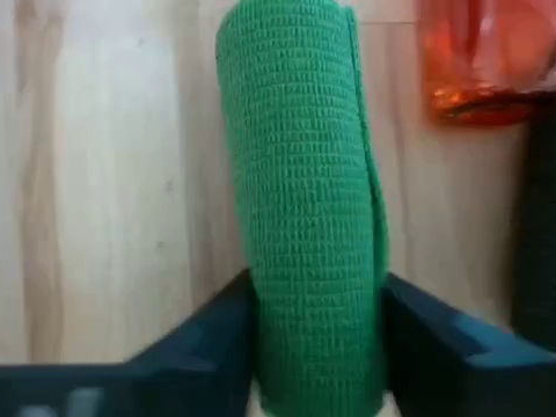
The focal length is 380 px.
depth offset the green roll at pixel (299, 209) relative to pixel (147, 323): -3cm.
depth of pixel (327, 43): 9cm.
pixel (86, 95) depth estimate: 11cm.
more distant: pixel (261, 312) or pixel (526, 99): Pixel (526, 99).
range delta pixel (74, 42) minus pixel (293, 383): 3cm.
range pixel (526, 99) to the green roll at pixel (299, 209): 9cm.
